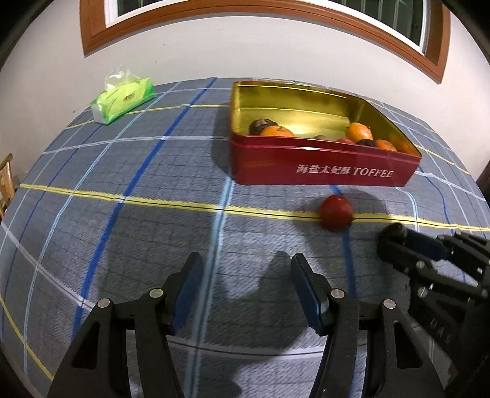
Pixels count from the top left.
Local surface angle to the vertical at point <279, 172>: 2 deg
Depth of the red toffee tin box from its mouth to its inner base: 4.8 centimeters
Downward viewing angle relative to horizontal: 50 deg
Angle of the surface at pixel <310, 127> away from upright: 89 deg
